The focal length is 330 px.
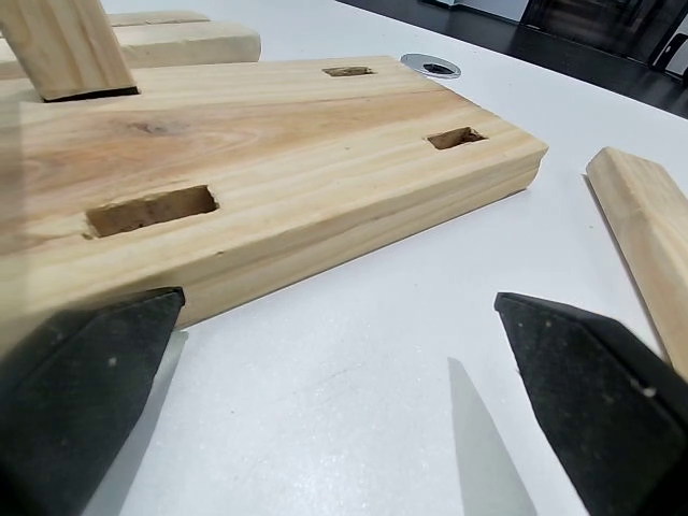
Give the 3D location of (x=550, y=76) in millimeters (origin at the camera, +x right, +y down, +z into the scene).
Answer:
(226, -217, 354)

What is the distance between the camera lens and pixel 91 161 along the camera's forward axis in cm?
11.3

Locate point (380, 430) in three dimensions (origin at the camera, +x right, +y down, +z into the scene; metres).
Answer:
(0.011, 0.044, 0.094)

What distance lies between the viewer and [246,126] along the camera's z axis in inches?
5.63

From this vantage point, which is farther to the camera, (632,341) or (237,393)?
(237,393)

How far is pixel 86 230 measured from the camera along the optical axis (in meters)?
0.093

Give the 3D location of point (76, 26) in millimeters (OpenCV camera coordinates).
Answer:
(-101, -96, 121)

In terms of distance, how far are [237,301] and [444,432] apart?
78mm

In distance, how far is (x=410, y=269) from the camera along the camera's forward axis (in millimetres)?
137

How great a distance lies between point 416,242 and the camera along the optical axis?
148mm

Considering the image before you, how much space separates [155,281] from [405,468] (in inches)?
3.36

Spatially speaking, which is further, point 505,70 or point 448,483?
point 505,70

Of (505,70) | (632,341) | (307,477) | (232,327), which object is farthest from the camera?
(505,70)

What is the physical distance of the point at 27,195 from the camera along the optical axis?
0.324 feet

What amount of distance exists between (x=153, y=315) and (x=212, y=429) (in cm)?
3.4

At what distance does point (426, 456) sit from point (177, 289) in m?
0.085

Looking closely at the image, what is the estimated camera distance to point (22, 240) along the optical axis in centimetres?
8.8

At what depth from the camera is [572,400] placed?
2.62 inches

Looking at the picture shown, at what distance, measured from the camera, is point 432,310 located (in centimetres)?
12.5

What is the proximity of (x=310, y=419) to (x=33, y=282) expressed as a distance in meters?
0.079

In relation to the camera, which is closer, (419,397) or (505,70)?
(419,397)

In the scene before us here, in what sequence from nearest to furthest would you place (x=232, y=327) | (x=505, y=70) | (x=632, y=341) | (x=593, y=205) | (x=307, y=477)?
1. (x=632, y=341)
2. (x=307, y=477)
3. (x=232, y=327)
4. (x=593, y=205)
5. (x=505, y=70)

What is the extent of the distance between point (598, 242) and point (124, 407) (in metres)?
0.209
